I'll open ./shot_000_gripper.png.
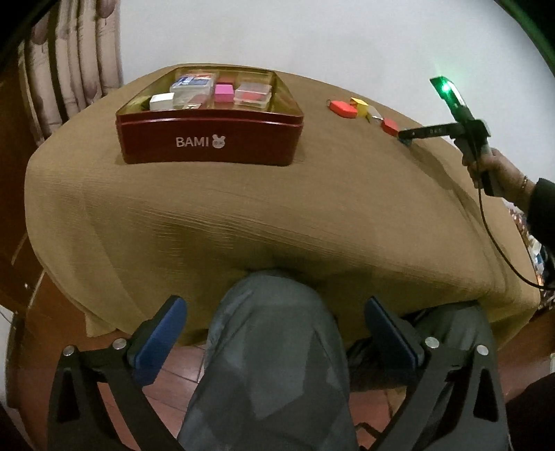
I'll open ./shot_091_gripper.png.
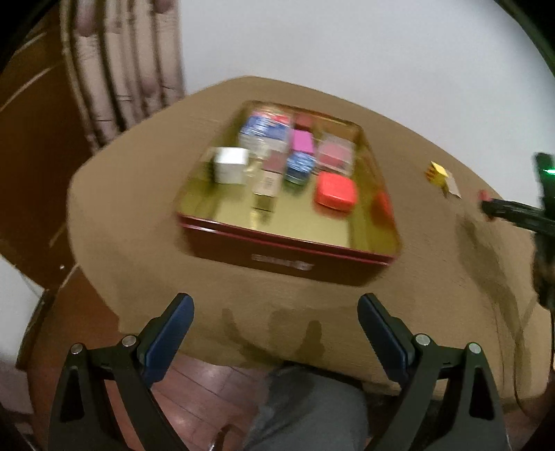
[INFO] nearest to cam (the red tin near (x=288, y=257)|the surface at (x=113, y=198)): The red tin near (x=288, y=257)
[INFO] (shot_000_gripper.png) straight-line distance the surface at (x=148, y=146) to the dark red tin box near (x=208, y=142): 5.6 cm
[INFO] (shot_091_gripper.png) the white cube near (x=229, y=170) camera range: 21.1 cm
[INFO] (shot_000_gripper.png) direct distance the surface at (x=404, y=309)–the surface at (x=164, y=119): 30.4 cm
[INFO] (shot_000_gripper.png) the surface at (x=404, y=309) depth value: 20.2 cm
